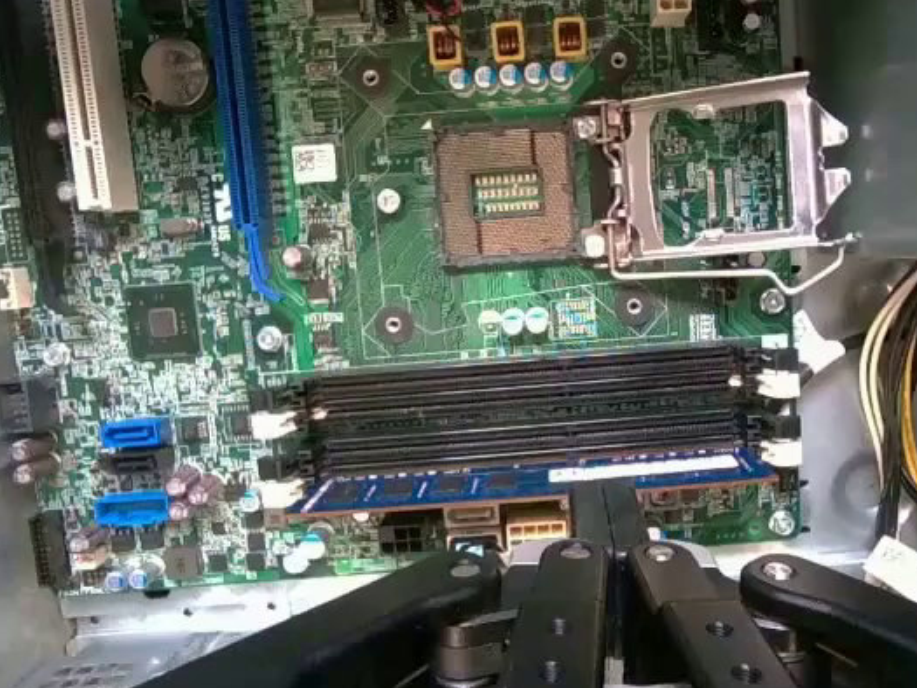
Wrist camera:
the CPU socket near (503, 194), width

About 40 millimeters.

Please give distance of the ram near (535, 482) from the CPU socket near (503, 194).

About 86 millimeters.

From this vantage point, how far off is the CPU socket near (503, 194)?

About 211 millimeters.

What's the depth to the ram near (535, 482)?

About 194 millimeters.

